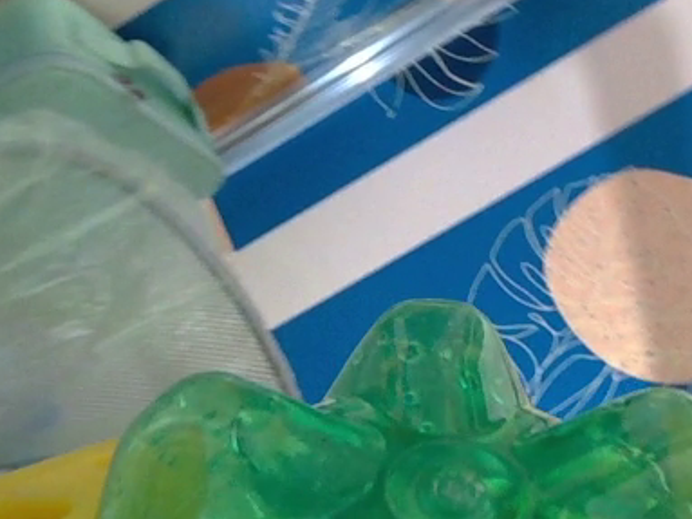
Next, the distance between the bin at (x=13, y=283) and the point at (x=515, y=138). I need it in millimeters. 592 millimeters
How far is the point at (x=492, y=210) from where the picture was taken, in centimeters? 82.5 centimeters
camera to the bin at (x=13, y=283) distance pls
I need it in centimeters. 39.8 centimeters
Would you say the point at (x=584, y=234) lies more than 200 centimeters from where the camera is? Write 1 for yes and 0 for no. 0
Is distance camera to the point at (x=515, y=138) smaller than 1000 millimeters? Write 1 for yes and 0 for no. 1
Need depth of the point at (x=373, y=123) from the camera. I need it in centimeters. 88.5 centimeters
